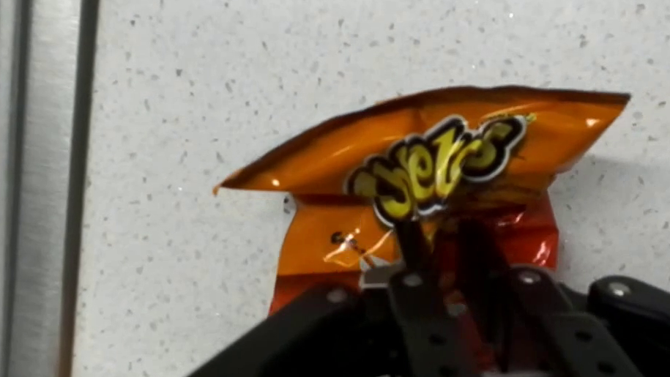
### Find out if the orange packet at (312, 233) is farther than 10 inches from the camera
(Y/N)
N

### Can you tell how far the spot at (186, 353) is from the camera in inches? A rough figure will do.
9

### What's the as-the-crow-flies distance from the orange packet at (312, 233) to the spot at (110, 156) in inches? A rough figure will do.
4

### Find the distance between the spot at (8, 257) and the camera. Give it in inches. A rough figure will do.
10

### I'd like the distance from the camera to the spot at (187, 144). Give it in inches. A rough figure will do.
9

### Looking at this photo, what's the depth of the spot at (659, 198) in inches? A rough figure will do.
7

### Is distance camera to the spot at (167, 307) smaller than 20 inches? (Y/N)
Y

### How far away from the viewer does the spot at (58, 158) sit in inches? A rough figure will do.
9

